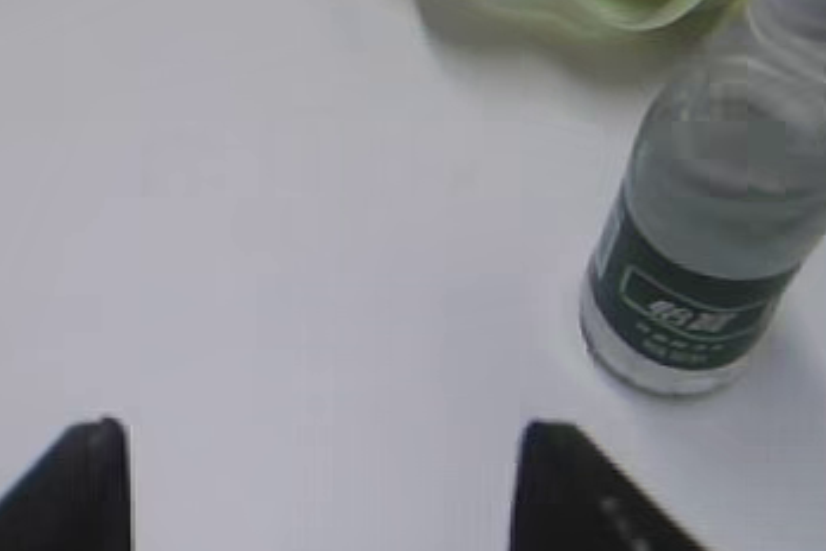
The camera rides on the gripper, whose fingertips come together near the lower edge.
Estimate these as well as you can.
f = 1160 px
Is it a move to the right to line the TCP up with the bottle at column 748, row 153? yes
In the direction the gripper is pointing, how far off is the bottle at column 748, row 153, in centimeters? About 17.2 centimeters.
